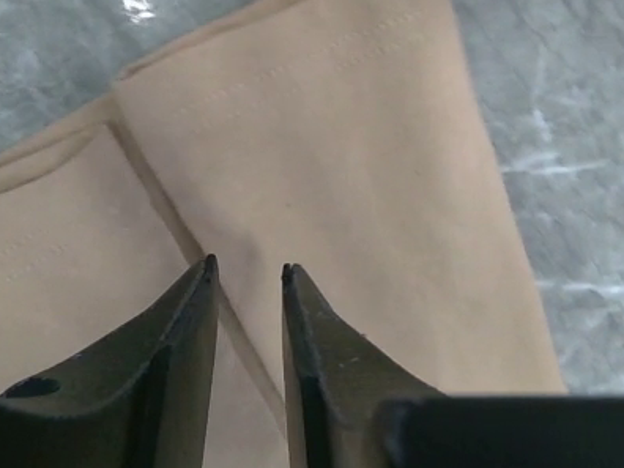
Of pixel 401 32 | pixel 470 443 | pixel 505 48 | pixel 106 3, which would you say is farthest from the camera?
pixel 505 48

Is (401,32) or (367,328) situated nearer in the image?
(401,32)

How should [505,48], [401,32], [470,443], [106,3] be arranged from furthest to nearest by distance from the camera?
[505,48]
[401,32]
[106,3]
[470,443]

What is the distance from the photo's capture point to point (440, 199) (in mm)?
201

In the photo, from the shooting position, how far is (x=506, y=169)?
21.1cm

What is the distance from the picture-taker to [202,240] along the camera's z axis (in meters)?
0.18

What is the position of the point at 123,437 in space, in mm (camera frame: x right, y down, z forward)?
(-21, 23, 69)

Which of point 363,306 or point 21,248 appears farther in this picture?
point 363,306

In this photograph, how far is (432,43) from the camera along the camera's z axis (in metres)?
0.17

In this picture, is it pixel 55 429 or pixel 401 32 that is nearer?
pixel 55 429

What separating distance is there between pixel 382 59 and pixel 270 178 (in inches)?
1.83

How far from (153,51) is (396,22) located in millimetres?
67

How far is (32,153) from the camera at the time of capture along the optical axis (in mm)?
153

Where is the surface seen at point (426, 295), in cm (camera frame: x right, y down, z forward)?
(3.9, 2.1, 21.5)

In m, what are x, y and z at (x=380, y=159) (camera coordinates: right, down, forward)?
(0.020, -0.022, 0.187)

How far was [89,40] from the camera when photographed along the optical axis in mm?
149

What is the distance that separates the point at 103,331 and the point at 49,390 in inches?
4.32

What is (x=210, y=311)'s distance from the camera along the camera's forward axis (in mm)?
145

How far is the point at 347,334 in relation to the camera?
0.10m

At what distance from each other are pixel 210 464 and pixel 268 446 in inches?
0.80

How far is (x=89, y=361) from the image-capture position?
0.09 meters

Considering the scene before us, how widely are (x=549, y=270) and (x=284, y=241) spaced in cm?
10.7
